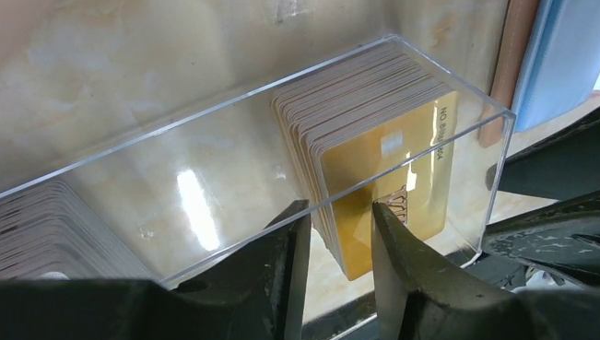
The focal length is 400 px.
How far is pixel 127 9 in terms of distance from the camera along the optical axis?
117 millimetres

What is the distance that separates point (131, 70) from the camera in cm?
12.9

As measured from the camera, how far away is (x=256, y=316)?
63mm

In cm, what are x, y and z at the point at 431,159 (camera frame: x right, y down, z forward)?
(5.1, -0.4, 15.0)

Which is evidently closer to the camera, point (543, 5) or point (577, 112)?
point (543, 5)

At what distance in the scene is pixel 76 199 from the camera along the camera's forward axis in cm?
14.4

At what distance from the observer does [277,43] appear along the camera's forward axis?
0.142 m

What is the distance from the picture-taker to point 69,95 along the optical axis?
12.7 centimetres

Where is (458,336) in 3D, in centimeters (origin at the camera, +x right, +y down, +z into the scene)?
(1.9, 2.0, 4.6)

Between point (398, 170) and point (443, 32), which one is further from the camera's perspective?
point (443, 32)

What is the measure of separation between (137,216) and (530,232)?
0.153 metres

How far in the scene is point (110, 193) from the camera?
15.5 centimetres

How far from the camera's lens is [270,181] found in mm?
185

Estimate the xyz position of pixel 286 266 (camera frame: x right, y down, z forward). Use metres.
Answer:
(-0.003, 0.022, 0.094)

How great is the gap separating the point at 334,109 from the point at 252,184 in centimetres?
6.5

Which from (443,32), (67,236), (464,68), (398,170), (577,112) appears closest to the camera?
(67,236)

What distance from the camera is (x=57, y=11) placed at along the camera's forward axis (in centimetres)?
11.2

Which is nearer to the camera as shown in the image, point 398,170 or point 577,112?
point 398,170

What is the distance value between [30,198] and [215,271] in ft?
0.253

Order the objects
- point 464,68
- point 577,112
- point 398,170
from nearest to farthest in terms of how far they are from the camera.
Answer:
point 398,170 → point 464,68 → point 577,112

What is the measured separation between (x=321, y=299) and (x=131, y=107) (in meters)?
0.196

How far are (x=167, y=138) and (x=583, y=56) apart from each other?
0.218 metres

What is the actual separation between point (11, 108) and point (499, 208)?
312 millimetres
